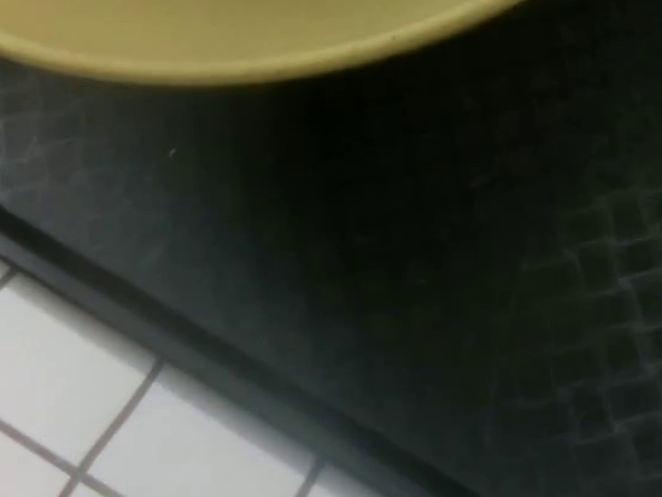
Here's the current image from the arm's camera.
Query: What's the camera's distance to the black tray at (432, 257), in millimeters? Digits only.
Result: 261
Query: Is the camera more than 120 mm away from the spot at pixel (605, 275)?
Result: Yes.
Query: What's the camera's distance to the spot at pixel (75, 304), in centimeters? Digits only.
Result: 28.4
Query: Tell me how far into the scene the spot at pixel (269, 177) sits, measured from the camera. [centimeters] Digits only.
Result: 28.1
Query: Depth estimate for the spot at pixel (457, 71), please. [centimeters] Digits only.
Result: 27.6
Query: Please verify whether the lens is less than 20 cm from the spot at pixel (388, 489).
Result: No.
